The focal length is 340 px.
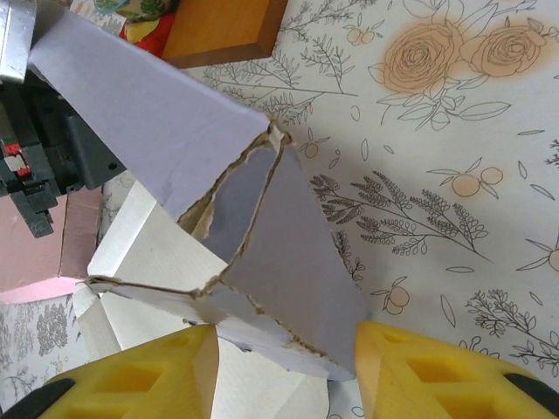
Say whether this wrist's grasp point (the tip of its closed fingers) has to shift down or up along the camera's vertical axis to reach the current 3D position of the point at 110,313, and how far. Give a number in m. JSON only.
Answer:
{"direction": "down", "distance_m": 0.055}

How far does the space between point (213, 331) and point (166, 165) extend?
45mm

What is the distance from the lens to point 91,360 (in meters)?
0.295

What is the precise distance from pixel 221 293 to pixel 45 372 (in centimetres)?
38.5

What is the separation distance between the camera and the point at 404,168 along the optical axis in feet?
0.572

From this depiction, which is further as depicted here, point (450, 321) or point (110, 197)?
point (110, 197)

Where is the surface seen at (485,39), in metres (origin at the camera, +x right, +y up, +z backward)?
(0.100, 0.083, -0.166)

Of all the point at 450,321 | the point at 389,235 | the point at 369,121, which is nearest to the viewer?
the point at 450,321

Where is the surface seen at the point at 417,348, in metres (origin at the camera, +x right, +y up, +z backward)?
(0.029, -0.030, -0.073)

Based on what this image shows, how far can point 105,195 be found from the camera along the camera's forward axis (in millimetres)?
348

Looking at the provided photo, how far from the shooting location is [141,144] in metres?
0.077

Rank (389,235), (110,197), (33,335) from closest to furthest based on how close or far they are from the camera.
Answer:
(389,235) → (110,197) → (33,335)

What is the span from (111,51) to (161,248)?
0.646 feet

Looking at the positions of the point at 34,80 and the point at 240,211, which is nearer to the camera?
the point at 240,211

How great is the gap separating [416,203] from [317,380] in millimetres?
103

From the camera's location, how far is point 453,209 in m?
0.157

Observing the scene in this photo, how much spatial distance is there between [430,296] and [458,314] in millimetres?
14

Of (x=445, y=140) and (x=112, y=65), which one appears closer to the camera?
(x=112, y=65)

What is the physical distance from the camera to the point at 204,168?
6.5 centimetres

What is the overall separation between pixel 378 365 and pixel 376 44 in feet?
0.614

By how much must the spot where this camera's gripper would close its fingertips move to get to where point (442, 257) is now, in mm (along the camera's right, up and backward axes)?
(72, 13, -61)

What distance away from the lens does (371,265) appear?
0.173 meters

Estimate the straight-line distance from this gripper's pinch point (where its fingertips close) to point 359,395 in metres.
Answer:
0.094

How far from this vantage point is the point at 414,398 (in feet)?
0.186

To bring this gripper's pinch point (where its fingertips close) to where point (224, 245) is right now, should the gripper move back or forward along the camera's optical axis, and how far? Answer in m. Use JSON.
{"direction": "back", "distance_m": 0.027}

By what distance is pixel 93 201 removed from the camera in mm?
338

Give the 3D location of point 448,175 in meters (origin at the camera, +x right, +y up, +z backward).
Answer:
(0.079, 0.016, -0.161)
